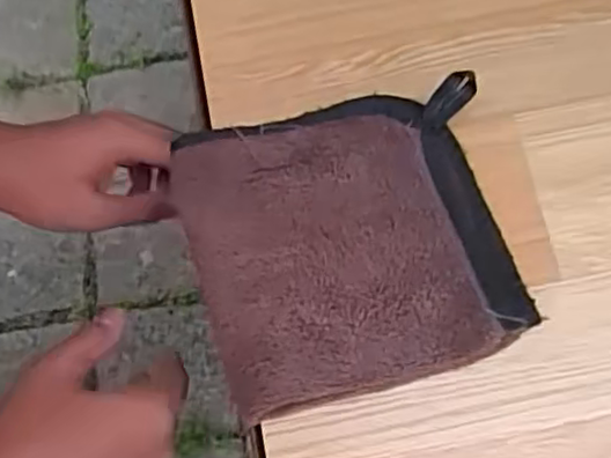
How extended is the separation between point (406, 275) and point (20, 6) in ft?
4.231

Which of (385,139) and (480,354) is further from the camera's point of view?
(385,139)

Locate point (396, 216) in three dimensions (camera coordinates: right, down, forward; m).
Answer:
(0.047, -0.006, 0.395)

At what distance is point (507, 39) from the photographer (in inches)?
17.37

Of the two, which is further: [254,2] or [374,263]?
[254,2]

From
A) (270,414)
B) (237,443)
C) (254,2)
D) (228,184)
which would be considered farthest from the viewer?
(237,443)

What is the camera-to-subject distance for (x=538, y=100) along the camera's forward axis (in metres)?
0.429

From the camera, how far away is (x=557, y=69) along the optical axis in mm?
433

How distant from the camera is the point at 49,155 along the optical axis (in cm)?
46.0

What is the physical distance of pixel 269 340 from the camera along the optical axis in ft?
1.229

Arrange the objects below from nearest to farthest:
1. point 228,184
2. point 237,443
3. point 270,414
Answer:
point 270,414 < point 228,184 < point 237,443

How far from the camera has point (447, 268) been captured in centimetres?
38.4

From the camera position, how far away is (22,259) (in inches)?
48.75

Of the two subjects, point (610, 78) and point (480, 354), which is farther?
point (610, 78)

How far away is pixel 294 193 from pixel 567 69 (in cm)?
17.5

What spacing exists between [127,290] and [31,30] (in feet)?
1.823

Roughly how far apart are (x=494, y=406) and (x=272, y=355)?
4.48 inches

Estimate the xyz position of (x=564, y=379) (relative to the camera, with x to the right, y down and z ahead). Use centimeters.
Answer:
(13.0, 7.6, 37.9)

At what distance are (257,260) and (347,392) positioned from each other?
81 mm

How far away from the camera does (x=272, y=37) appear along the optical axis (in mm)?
451

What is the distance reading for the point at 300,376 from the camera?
1.208 feet

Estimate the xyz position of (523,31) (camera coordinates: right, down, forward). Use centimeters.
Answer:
(12.8, -11.6, 44.2)

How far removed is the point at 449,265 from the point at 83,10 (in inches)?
48.02
